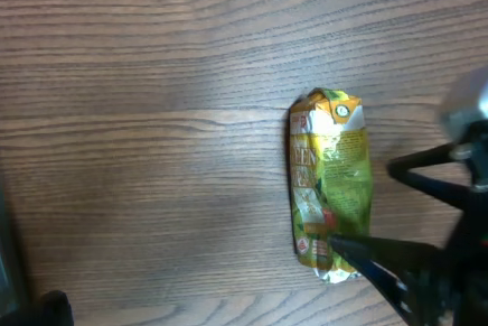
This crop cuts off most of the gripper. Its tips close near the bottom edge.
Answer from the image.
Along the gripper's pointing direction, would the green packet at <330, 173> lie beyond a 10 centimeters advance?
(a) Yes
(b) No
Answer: a
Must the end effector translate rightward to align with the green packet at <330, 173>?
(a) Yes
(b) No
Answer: a
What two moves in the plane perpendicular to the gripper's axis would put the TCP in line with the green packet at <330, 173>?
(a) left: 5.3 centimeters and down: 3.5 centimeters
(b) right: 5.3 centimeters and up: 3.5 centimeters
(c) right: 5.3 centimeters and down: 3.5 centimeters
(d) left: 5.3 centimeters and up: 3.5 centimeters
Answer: c
